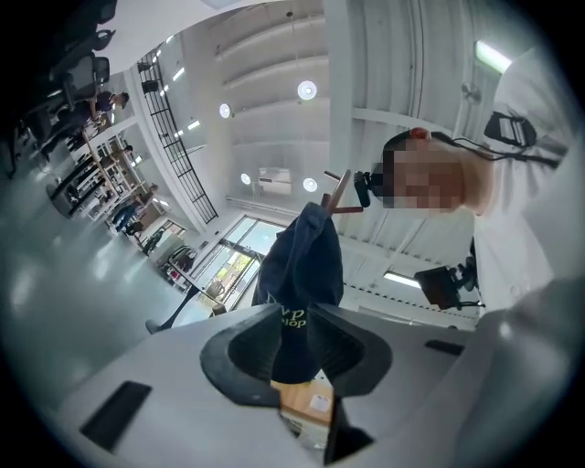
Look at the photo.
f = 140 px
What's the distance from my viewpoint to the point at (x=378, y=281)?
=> Approximately 8.9 ft
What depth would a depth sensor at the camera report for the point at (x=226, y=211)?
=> Approximately 22.0 ft
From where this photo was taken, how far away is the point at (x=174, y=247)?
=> Approximately 15.4 ft
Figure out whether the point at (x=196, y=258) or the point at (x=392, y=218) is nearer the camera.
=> The point at (x=392, y=218)
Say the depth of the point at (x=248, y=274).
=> Approximately 14.0 ft
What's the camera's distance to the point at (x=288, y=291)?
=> Approximately 0.5 ft
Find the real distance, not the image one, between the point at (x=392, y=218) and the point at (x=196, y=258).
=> Approximately 20.6 ft
